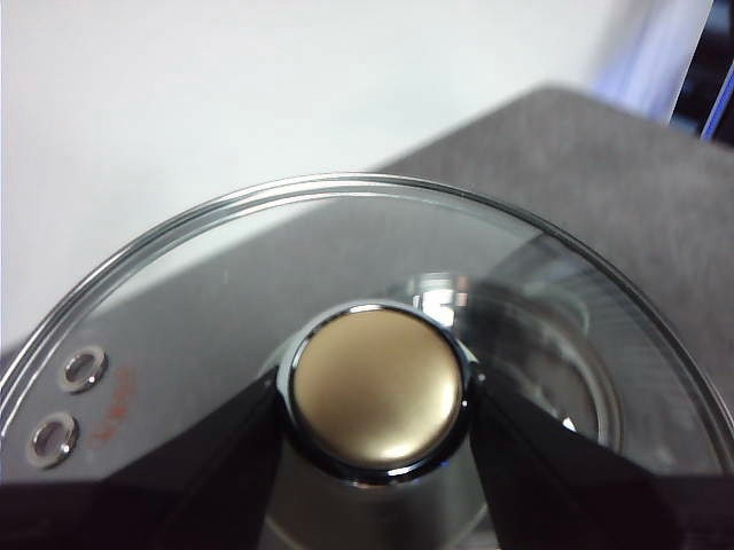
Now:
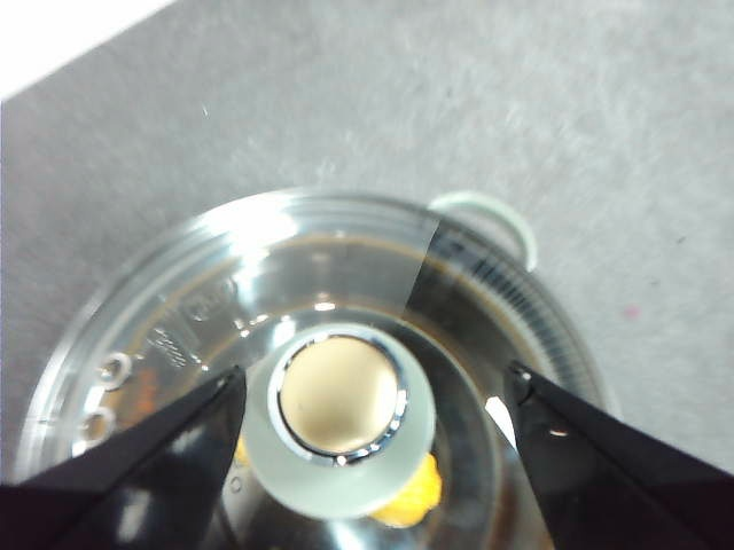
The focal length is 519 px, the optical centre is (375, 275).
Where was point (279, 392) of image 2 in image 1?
moved
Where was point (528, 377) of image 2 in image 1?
on the gripper
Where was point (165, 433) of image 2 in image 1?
on the gripper
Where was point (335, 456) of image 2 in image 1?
moved
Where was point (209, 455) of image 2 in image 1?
on the gripper
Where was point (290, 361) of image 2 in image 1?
moved
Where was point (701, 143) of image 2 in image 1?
out of view
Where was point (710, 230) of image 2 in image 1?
out of view
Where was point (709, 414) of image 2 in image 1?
out of view
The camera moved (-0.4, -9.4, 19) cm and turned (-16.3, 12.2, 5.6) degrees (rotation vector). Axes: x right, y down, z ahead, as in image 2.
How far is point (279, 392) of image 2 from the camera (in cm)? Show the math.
Same point in image 1: it moved, so can't triangulate
Depth ~ 17.3 cm
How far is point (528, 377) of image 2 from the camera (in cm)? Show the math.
Same point in image 1: it moves with the camera, so can't triangulate
Depth ~ 11.8 cm
